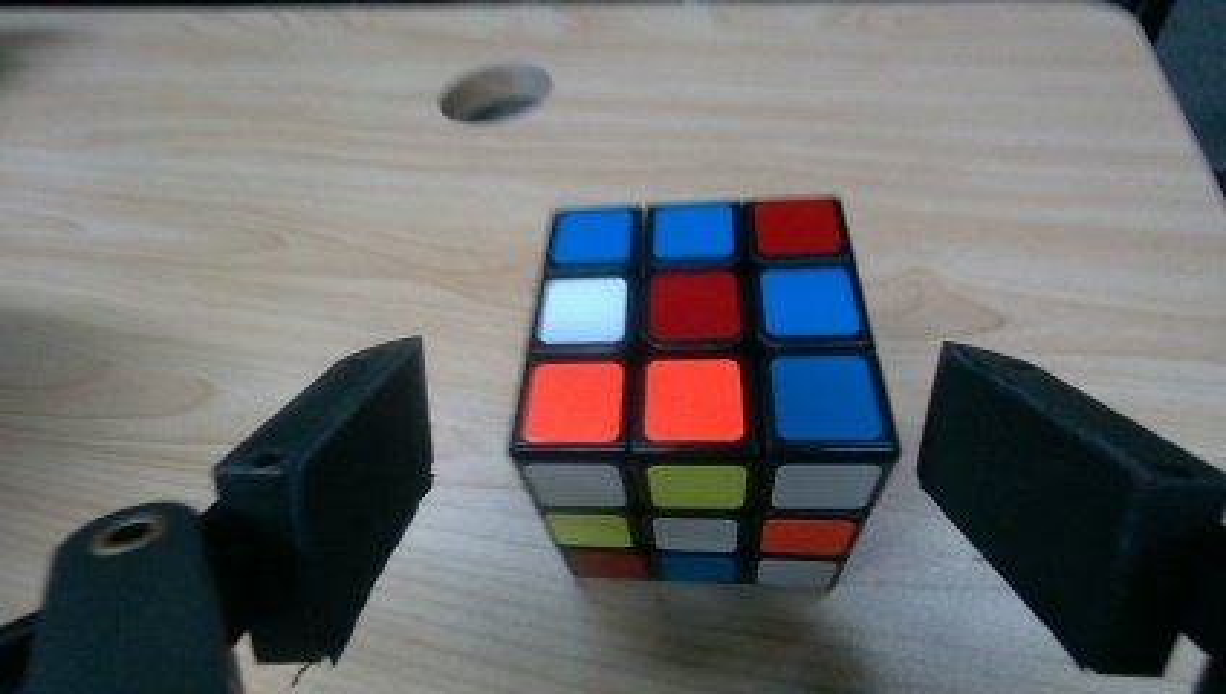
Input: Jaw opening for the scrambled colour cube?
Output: approx. 51 millimetres
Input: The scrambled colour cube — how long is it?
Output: approx. 73 millimetres
